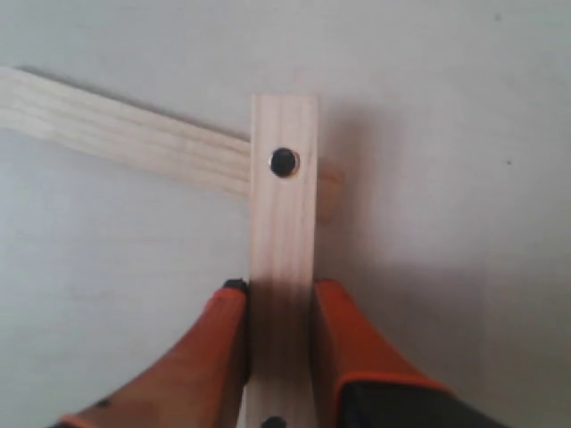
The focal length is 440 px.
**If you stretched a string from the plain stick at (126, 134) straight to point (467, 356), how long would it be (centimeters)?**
13 cm

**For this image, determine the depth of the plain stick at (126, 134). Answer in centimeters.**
13 cm

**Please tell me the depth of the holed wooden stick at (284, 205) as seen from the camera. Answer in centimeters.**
11 cm

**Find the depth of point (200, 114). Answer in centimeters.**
14 cm

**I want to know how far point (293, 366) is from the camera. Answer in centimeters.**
9 cm

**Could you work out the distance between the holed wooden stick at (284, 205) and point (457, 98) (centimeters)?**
7 cm

